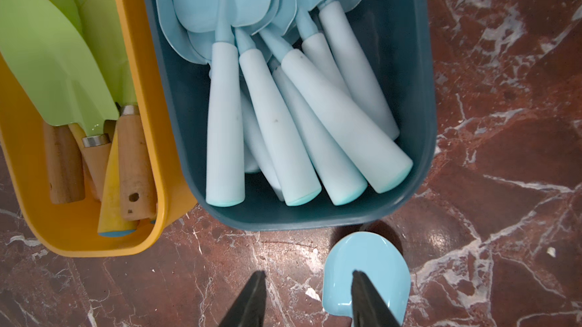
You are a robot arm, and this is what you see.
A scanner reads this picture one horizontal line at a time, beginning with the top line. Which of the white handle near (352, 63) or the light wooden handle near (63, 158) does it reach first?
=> The white handle.
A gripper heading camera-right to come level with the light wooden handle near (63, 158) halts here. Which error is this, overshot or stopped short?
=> Overshot.
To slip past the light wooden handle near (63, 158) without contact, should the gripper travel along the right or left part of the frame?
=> Right.
